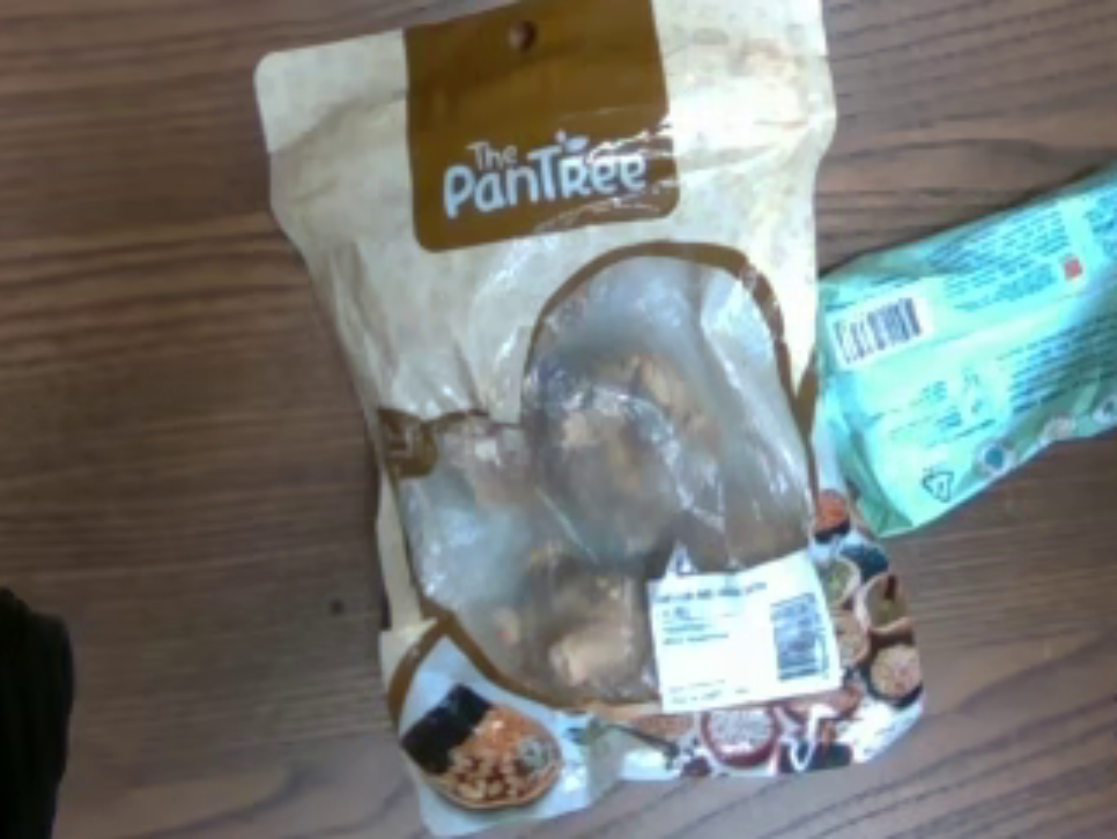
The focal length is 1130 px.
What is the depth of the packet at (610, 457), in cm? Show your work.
Actual span: about 21.4 cm
Edge pixels: (529, 2), (668, 777)
Apparent span = sqrt((668 - 529)^2 + (777 - 2)^2) = 787 px
Distance from the camera = focal length * actual span / apparent span = 1130 * 21.4 / 787 = 30.7 cm
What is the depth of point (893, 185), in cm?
33.7
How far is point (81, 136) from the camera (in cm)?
31.1
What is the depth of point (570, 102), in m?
0.29
